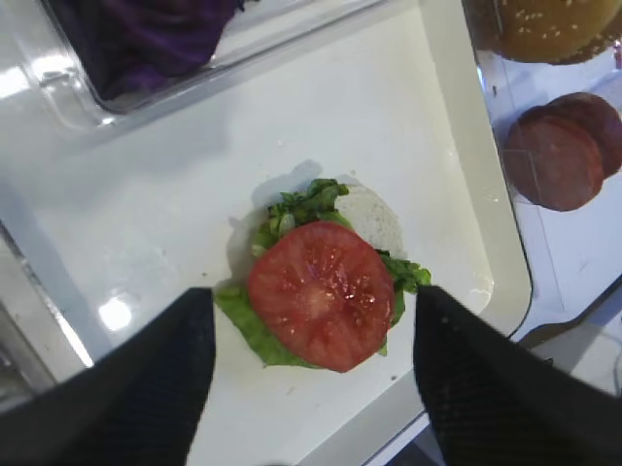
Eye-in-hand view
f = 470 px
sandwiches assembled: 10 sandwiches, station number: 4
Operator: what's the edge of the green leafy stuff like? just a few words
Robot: frilly and ruffled
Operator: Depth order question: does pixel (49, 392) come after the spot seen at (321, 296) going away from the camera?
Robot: no
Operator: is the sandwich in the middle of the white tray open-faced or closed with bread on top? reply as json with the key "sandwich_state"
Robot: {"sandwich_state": "open-faced"}
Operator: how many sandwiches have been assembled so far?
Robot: 10 sandwiches
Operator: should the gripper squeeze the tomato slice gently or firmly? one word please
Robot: gently
